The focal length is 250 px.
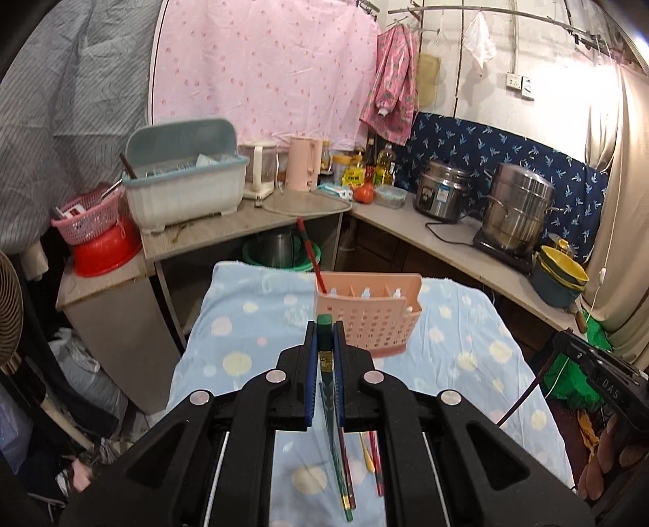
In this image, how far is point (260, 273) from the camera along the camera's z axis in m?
0.581

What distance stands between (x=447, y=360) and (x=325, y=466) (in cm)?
31.2

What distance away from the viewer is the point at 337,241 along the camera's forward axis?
1123 mm

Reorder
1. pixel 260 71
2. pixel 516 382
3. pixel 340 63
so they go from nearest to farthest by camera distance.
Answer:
pixel 516 382
pixel 260 71
pixel 340 63

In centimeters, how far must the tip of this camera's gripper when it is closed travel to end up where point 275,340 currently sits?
34.9

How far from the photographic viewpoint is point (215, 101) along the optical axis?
0.728 meters

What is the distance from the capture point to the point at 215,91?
2.317ft

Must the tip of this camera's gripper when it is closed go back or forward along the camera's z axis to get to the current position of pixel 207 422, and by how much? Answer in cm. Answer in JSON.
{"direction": "back", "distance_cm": 8.1}

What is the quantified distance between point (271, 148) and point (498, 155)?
108.9 cm

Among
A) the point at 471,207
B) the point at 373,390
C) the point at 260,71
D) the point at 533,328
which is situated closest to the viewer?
the point at 373,390

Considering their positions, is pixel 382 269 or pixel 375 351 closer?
pixel 375 351

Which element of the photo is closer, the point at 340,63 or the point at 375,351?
the point at 375,351

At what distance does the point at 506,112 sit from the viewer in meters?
0.891

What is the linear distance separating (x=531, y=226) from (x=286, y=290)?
89.2 centimetres

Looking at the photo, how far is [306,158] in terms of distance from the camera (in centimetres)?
100.9

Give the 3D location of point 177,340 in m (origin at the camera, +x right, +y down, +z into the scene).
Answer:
(-0.549, 0.287, 0.784)

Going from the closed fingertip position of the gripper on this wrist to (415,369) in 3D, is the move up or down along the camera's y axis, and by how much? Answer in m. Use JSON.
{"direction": "down", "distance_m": 0.164}

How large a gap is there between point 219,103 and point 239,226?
511mm

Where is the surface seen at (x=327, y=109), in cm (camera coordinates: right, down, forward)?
(1.1, -80.8, 113.3)

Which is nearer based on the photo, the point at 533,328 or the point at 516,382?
the point at 516,382

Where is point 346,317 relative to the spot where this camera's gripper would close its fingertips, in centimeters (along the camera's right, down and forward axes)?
(3.3, 4.9, 25.0)

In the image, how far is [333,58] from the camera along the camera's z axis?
0.968 metres

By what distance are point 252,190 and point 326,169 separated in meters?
0.482

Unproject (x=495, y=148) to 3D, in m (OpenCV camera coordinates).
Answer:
(0.859, -0.579, 0.945)

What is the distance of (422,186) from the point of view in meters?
1.067

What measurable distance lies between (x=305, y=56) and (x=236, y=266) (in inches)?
39.72

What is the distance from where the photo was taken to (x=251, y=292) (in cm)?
53.8
